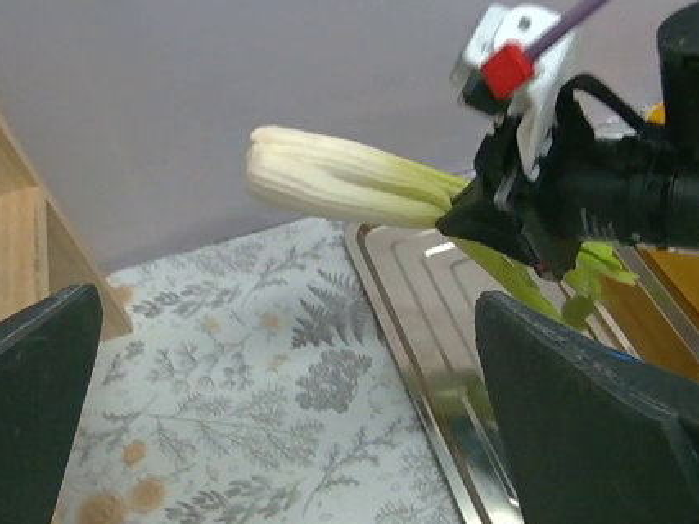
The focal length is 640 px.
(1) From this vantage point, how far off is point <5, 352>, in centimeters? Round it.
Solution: 10 cm
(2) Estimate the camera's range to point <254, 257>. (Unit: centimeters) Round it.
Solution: 65 cm
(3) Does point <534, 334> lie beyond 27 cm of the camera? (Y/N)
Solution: N
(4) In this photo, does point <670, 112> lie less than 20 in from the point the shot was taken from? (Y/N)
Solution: Y
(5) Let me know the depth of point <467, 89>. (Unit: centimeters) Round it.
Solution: 30 cm
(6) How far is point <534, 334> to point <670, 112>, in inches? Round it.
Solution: 9 in
